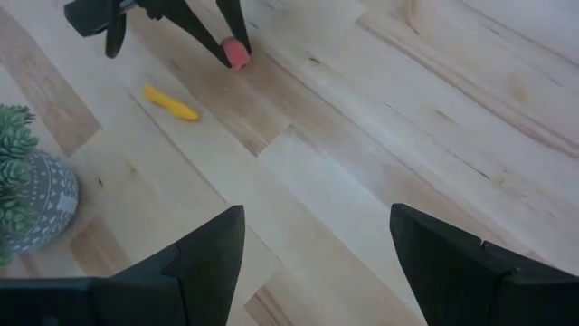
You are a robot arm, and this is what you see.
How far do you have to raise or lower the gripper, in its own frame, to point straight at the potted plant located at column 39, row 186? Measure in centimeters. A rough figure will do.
down 4
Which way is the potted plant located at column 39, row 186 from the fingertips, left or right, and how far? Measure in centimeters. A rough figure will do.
left 21
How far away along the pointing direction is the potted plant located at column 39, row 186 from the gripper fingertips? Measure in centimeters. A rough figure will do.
11
